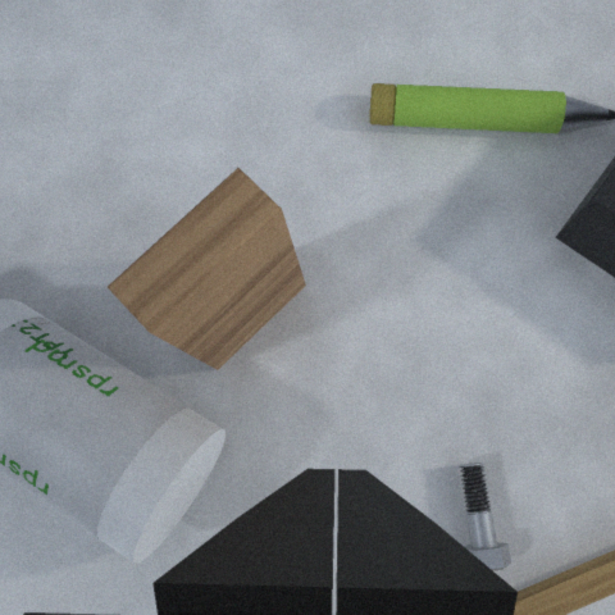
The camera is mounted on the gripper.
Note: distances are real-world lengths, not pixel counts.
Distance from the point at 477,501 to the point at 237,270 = 5 inches
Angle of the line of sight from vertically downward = 13°
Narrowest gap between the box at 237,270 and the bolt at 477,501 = 4 inches
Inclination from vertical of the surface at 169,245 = 90°
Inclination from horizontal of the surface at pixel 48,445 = 10°
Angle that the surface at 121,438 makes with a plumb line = 70°
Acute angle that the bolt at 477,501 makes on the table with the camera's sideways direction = 84°
